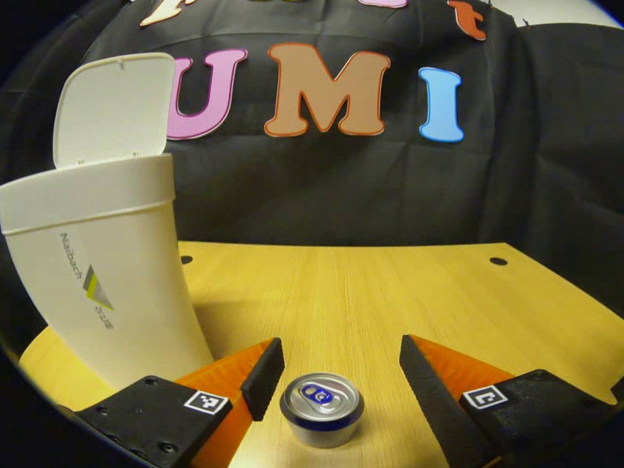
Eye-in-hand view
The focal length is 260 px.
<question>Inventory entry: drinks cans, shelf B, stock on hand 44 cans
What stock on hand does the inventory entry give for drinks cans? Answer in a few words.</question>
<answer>44 cans</answer>
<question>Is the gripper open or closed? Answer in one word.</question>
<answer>Open</answer>
<question>For the desk at pixel <385, 298> and the point at <363, 78>, whose distance to the camera is larger?</question>
<answer>The point at <363, 78> sits farther back.</answer>
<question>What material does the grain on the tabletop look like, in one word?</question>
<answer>Wood</answer>
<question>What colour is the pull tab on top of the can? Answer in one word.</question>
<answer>Blue</answer>
